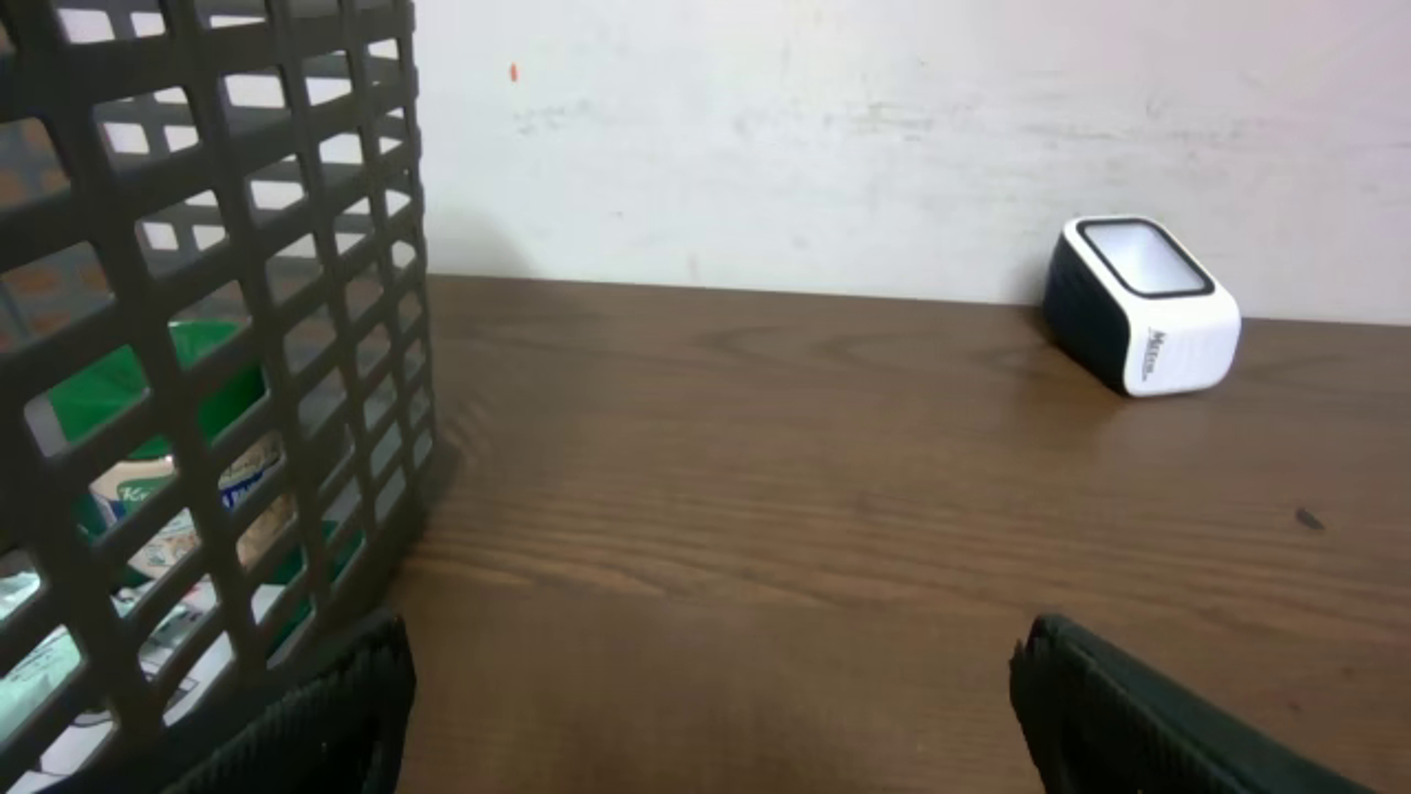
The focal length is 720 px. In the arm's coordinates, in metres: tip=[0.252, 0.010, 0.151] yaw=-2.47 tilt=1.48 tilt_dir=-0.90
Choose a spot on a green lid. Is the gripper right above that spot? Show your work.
Green lid: pixel (104, 389)
Where the gripper would land: below the picture
Gap right in the picture ≈ -0.203 m
Gap up in the picture ≈ 0.142 m
Picture right, in the arm's axes = (cos(yaw), sin(yaw)) = (cos(-2.47), sin(-2.47)) = (-0.783, -0.622)
Picture up, in the arm's axes = (-sin(yaw), cos(yaw)) = (0.622, -0.783)
Move = gap right × picture right + gap up × picture up = -0.203 × (-0.783, -0.622) + 0.142 × (0.622, -0.783) = (0.247, 0.015) m
Goal = tip + move = (0.252, 0.010) + (0.247, 0.015) = (0.499, 0.025) m
Length of the move = √(0.247² + 0.015²) = 0.247 m
Lined up (within 0.02 m)? 0.247 ≥ 0.02, so no
